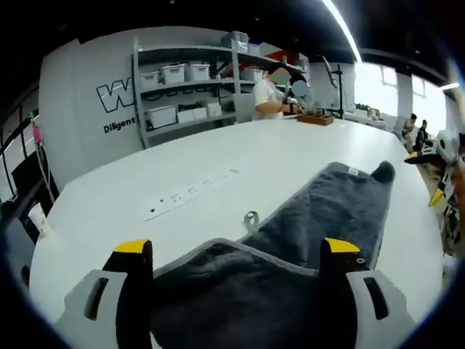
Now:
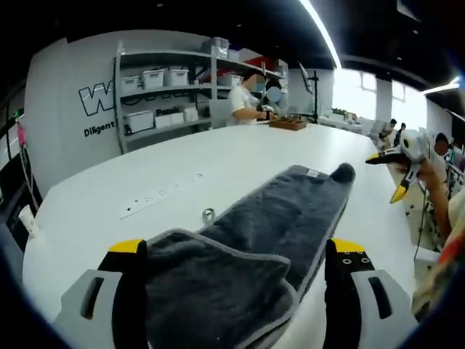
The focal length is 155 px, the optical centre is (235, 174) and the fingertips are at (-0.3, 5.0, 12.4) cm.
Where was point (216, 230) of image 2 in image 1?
[262, 238]
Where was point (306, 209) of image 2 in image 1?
[355, 212]
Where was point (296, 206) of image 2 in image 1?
[344, 208]
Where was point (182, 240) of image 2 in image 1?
[224, 252]
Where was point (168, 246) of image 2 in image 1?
[208, 263]
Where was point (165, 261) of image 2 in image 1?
[204, 280]
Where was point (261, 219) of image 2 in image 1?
[312, 223]
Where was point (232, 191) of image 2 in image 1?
[273, 190]
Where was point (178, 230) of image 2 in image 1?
[219, 241]
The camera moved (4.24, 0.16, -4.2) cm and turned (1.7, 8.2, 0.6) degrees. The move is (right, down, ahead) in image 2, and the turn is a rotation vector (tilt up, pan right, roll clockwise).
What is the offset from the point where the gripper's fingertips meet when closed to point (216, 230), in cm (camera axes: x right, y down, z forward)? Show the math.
Match in image 1: (262, 238)
Lens distortion: too large to triangulate
Depth ≈ 24.4 cm
Right of the camera ≈ -3.2 cm
Down from the camera ≈ 9.4 cm
From the fingertips = (right, down, depth) - fingertips = (-3.2, 9.4, 24.4) - (-0.3, 5.0, 12.4) = (-2.9, 4.4, 12.0) cm
Is that point where the fingertips would close? no
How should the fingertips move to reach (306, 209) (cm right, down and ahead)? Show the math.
Match in image 1: (355, 212)
Lens distortion: too large to triangulate
Depth ≈ 27.3 cm
Right of the camera ≈ 13.8 cm
Down from the camera ≈ 6.8 cm
From the fingertips = (right, down, depth) - fingertips = (13.8, 6.8, 27.3) - (-0.3, 5.0, 12.4) = (14.1, 1.8, 14.9) cm
Is that point where the fingertips would close? no
